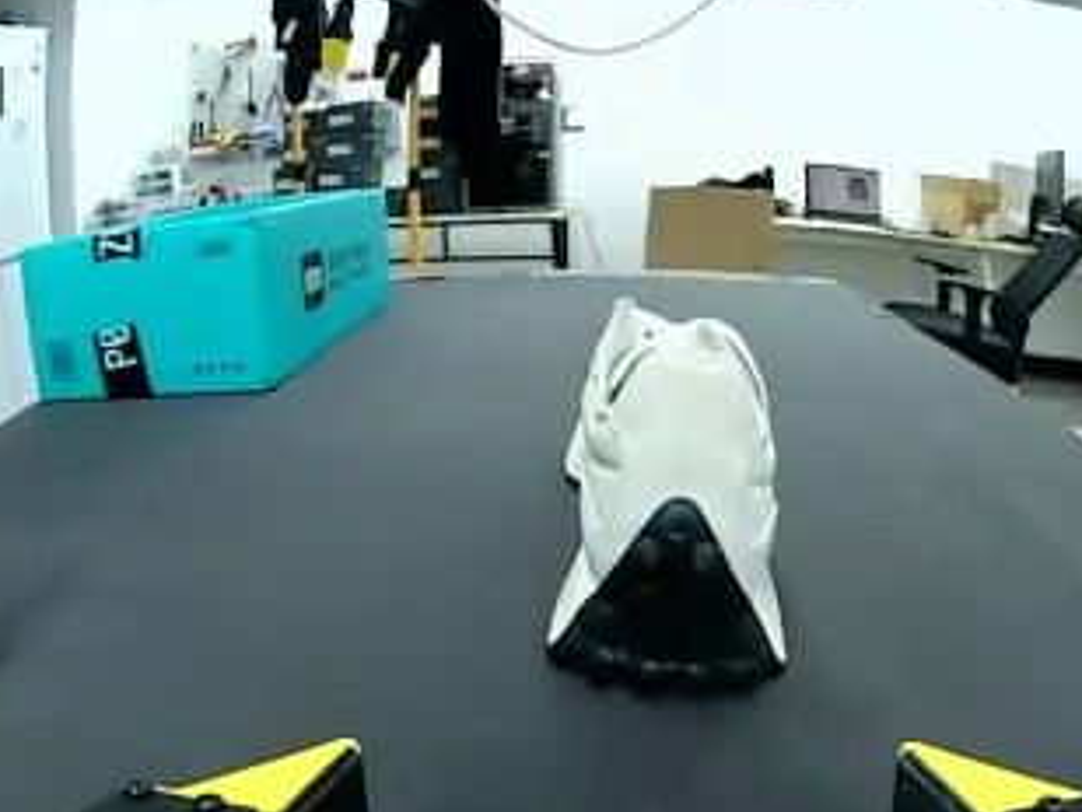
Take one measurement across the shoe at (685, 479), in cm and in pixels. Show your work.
Real size ≈ 13.2 cm
Opposite edges: (661, 684), (704, 319)
Apparent size = √((704 − 661)² + (684 − 319)²) = 368 px
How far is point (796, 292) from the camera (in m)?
1.072
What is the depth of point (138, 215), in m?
2.851
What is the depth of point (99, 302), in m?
0.533
